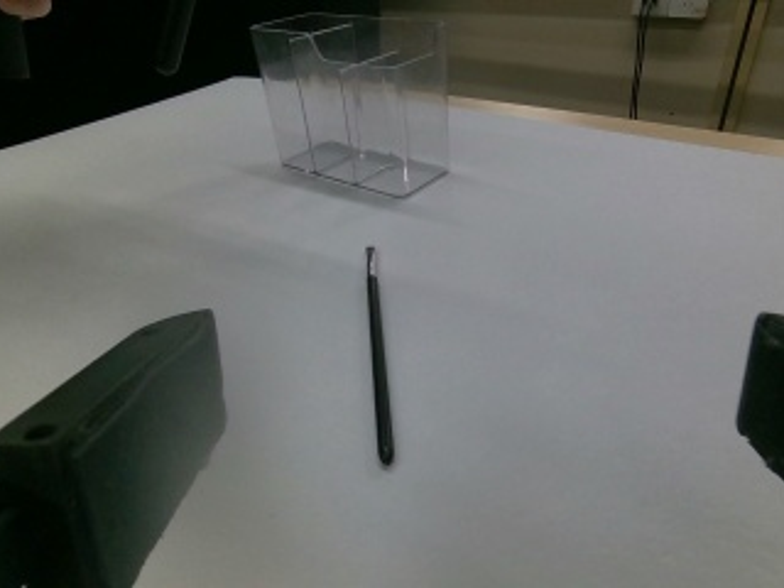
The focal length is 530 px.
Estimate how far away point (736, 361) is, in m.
0.216
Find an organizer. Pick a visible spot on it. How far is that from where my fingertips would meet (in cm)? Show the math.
Where the fingertips would meet: pixel (472, 324), depth ≈ 11.2 cm
Organizer: pixel (354, 67), depth ≈ 31.8 cm
Forward = object depth - fingertip depth = 31.8 - 11.2 = 20.6 cm
Right of the fingertips ≈ -5.4 cm
Down from the fingertips ≈ -14.2 cm
Total distance = √(forward² + right² + down²) = √(20.6² + (-5.4)² + (-14.2)²) = 25.6 cm
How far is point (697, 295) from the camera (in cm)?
25.3
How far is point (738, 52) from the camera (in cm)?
125.1
